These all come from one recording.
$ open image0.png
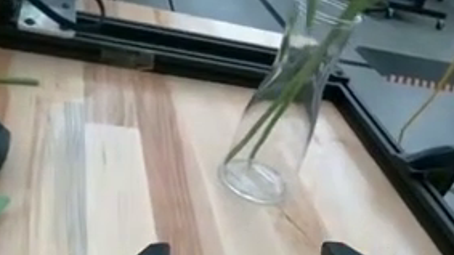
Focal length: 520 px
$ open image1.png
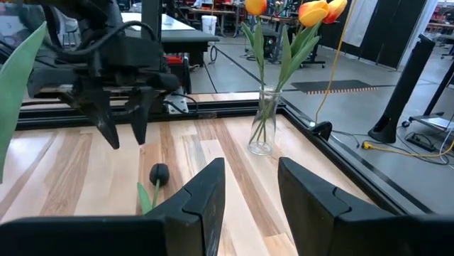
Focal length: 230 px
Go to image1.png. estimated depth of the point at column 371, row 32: 202 in.
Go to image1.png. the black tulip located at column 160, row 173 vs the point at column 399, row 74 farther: The point at column 399, row 74.
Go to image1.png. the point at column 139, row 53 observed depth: 11 in.
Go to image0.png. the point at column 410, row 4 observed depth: 192 in.
